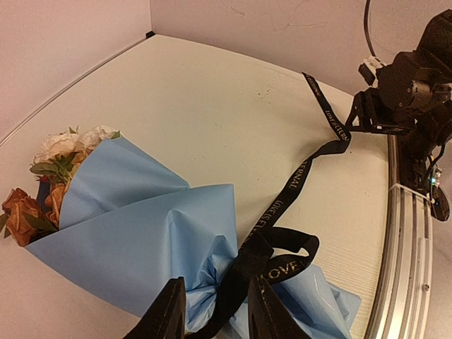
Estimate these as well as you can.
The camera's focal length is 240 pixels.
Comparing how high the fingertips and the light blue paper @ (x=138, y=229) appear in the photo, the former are lower.
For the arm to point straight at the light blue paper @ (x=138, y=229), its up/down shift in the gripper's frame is 3 cm down.
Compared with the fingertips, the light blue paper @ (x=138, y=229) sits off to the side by 6 cm left.
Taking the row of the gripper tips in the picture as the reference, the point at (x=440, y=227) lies above it.
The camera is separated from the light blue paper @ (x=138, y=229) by 17 cm.
